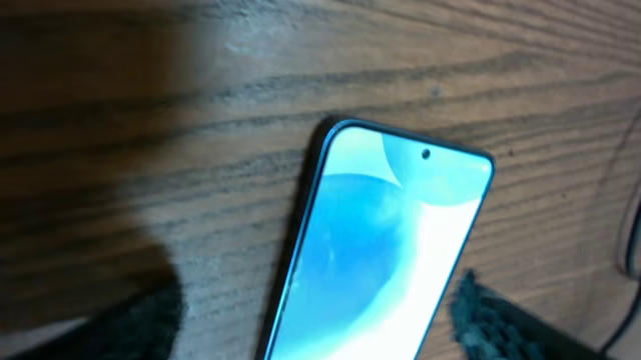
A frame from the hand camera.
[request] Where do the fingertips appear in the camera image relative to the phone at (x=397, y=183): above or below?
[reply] Below
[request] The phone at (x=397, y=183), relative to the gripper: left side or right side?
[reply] Right
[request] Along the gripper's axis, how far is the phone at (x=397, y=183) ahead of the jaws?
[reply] 25 mm
